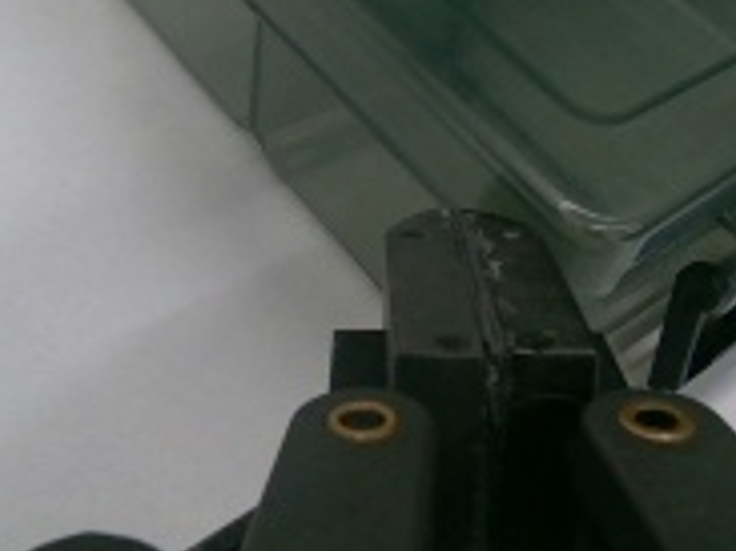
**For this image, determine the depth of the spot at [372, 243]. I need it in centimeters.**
14 centimeters

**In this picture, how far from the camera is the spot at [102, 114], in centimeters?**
16 centimeters

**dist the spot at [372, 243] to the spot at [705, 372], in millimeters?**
59 millimeters

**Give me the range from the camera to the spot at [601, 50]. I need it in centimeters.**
12 centimeters

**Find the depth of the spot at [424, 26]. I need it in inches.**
4 inches

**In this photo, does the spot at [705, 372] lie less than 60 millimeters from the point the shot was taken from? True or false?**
false

